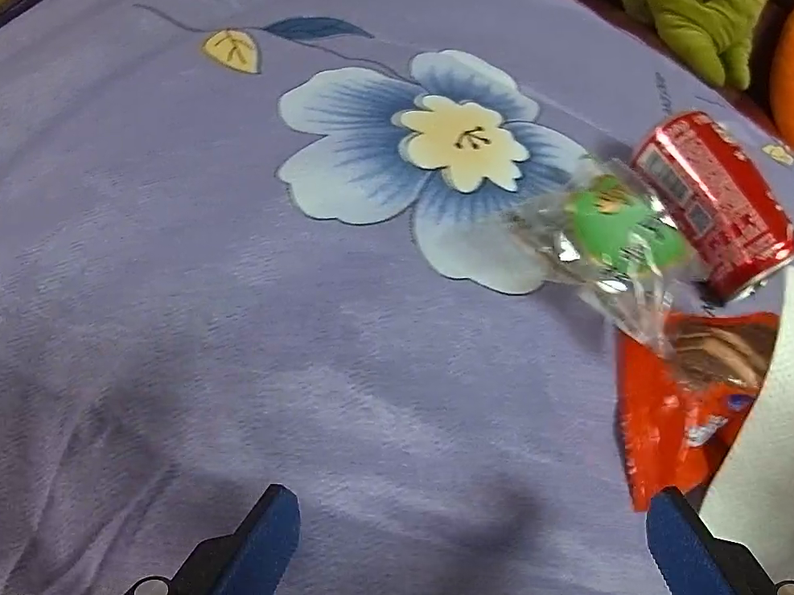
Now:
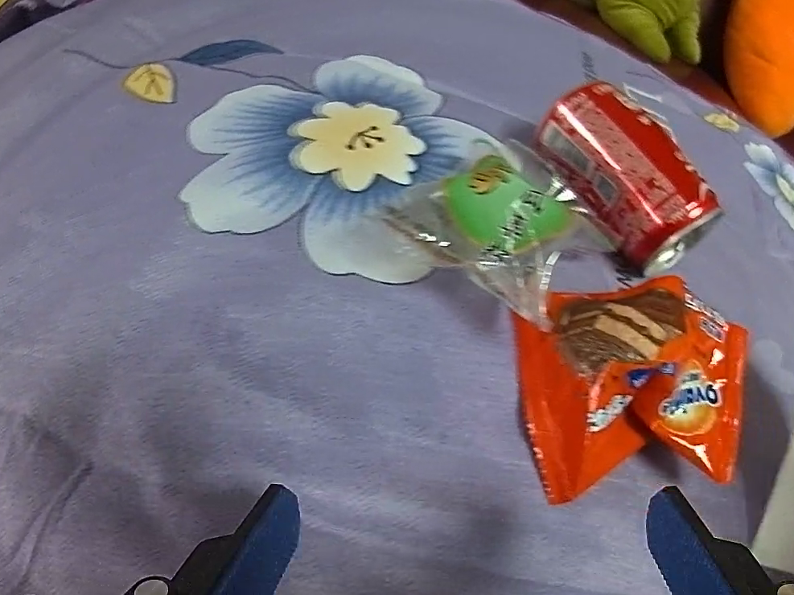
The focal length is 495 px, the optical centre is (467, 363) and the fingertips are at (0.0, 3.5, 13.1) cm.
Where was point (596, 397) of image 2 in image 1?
[695, 417]
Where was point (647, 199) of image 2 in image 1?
[741, 235]
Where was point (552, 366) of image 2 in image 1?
[653, 386]
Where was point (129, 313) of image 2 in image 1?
[223, 298]
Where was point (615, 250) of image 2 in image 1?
[705, 280]
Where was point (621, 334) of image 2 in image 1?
[725, 358]
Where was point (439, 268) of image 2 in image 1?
[551, 282]
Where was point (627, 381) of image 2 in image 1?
[726, 404]
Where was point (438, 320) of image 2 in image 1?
[553, 335]
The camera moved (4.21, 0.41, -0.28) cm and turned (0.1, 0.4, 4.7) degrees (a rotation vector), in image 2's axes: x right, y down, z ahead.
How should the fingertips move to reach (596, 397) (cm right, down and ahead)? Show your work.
Match in image 1: (695, 417)
Lens distortion: too large to triangulate
Depth: about 16.6 cm
Right of the camera = (x - centre x) * depth / focal length = (596 - 467) * 16.6 / 495 = 4.3 cm
Down from the camera = (y - centre y) * depth / focal length = (397 - 363) * 16.6 / 495 = 1.1 cm
From the fingertips = (right, down, depth) - fingertips = (4.3, 1.1, 16.6) - (0.0, 3.5, 13.1) = (4.3, -2.4, 3.5) cm
Is that point where the fingertips would close? no
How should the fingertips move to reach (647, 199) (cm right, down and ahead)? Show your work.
Match in image 1: (741, 235)
Lens distortion: too large to triangulate
Depth: about 21.3 cm
Right of the camera: about 8.5 cm
Down from the camera: about -7.7 cm
From the fingertips = (right, down, depth) - fingertips = (8.5, -7.7, 21.3) - (0.0, 3.5, 13.1) = (8.5, -11.2, 8.2) cm
Is that point where the fingertips would close? no
